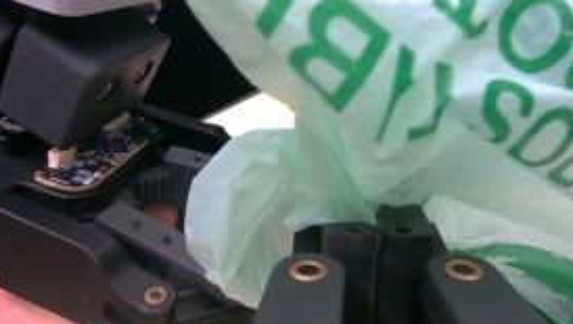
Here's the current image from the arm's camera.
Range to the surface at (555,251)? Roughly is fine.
about 11 centimetres
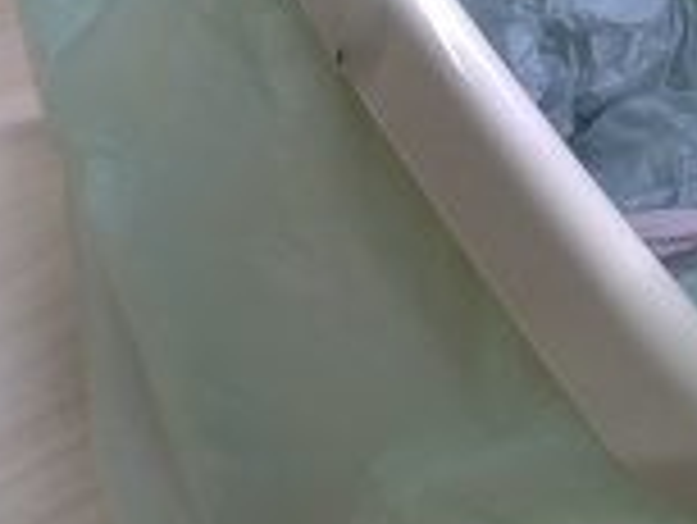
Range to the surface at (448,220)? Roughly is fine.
about 12 centimetres
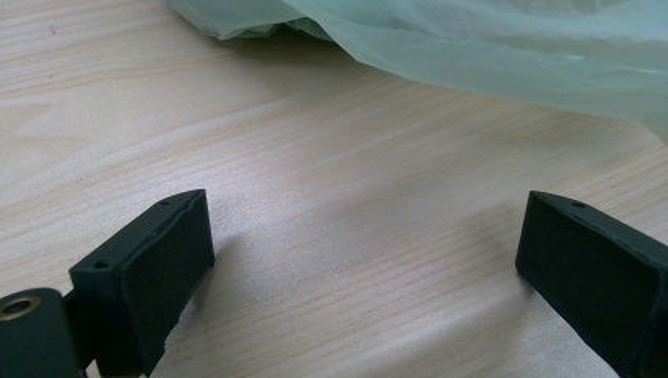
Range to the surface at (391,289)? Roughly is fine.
about 10 centimetres
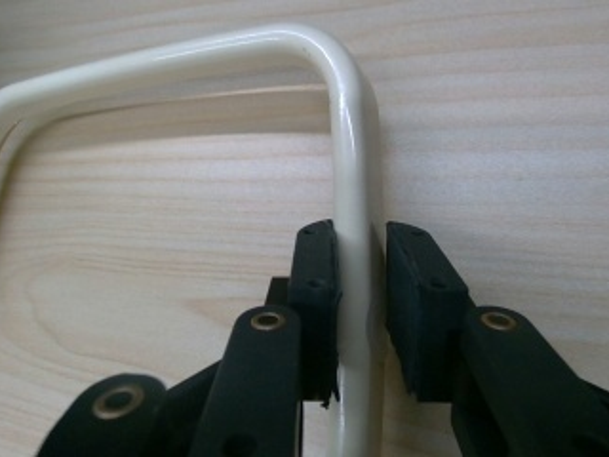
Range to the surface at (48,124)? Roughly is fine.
about 18 centimetres
